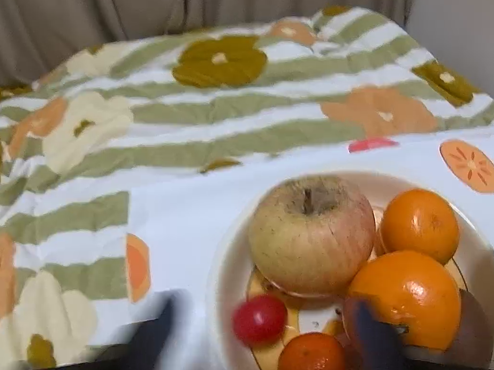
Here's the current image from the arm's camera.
Can you tell how far the small red fruit at <259, 320> is from the camera? [cm]
14.7

Depth reading at the floral quilt at <29, 172>? [cm]
51.3

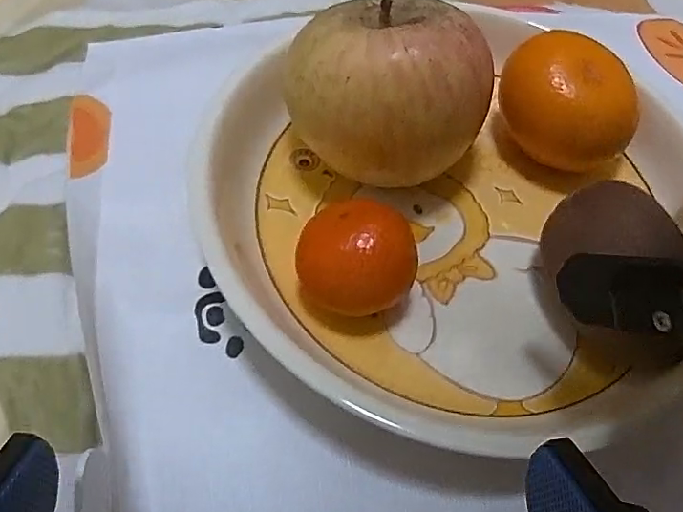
Can you tell how far the plate at <480, 366> is from the camera? [cm]
17.7

Depth reading at the small mandarin at <353, 258>? [cm]
16.5

